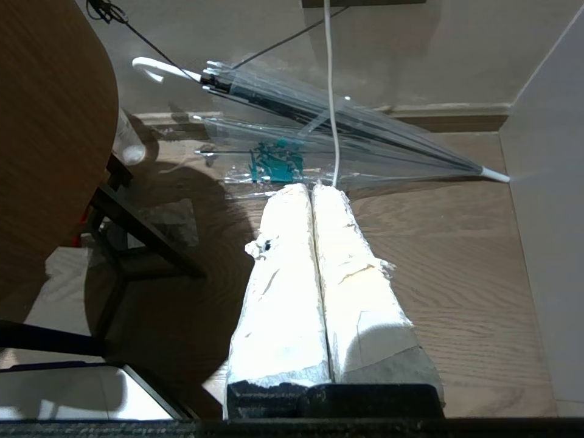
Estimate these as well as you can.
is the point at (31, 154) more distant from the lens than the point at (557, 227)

No

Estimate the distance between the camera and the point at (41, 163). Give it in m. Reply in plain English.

The image puts the point at (41, 163) at a depth of 0.27 m.

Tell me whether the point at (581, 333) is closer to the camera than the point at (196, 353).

Yes

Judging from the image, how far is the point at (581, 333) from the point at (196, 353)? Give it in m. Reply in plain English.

From the point at (581, 333) to the point at (196, 353) it is 0.60 m.

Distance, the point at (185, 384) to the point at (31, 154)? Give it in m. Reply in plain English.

In the real scene, the point at (185, 384) and the point at (31, 154) are separated by 0.53 m, point to point.

